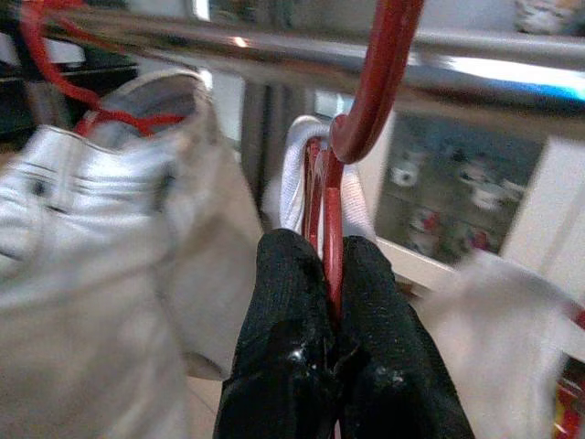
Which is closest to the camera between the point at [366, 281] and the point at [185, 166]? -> The point at [366, 281]
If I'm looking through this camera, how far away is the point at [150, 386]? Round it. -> Around 0.30 metres
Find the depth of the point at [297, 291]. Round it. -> Around 0.07 metres
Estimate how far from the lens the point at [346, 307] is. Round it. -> Around 0.07 metres
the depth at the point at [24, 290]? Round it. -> Around 0.20 metres
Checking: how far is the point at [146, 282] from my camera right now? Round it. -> Around 0.27 metres
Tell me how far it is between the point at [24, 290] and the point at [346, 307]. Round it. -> Around 0.20 metres
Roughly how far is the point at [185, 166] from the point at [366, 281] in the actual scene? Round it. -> Around 0.20 metres
